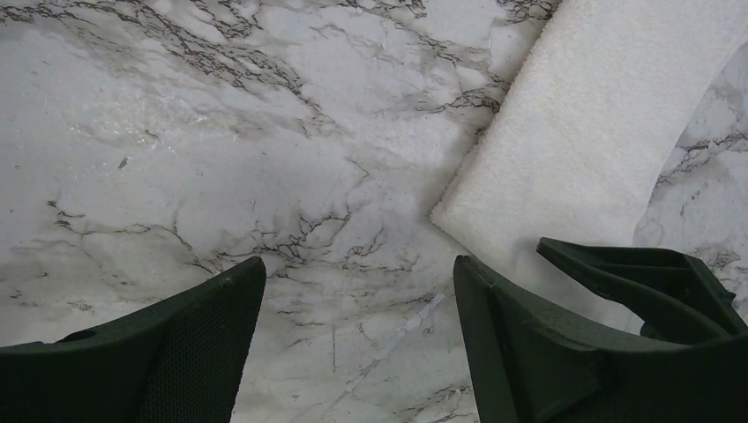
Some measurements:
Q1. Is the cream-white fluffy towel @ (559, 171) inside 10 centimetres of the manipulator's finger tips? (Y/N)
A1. N

